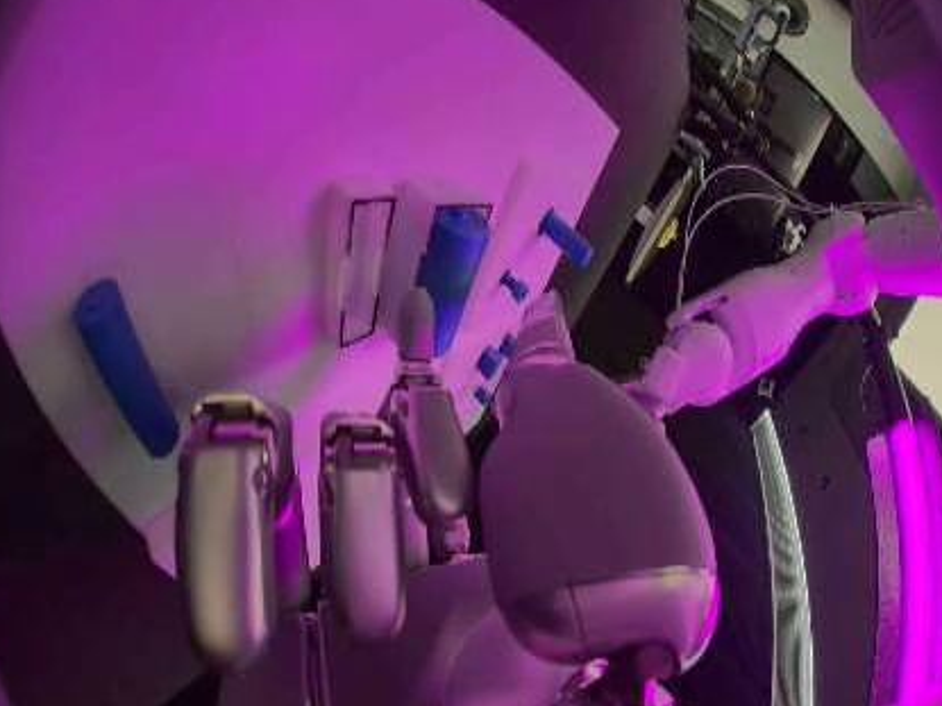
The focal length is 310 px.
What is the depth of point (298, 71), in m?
0.06
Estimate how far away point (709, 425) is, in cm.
181.5
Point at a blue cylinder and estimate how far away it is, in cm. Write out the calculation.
Pixel: (450, 273)
Edge pixels: (418, 266), (472, 283)
Size in the image = sqrt((472 - 418)^2 + (283 - 266)^2) = 57 px
Real size: about 2.5 cm
Depth = focal length * real size / size in the image = 310 * 2.5 / 57 = 13.6 cm
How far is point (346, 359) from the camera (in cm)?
15.2
